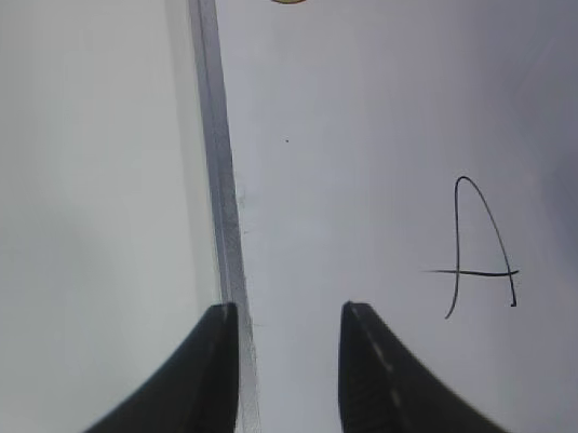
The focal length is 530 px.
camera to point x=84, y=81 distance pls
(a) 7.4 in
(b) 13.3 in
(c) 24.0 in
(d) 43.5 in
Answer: b
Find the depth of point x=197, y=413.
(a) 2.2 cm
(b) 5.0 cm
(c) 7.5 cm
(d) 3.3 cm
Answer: c
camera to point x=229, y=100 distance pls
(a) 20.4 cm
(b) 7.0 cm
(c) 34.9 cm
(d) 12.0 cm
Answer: c
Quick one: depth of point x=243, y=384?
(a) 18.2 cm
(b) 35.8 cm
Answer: b
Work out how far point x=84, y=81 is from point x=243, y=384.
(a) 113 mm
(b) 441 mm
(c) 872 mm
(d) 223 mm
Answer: d
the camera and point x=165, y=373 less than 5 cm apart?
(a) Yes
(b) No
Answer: b
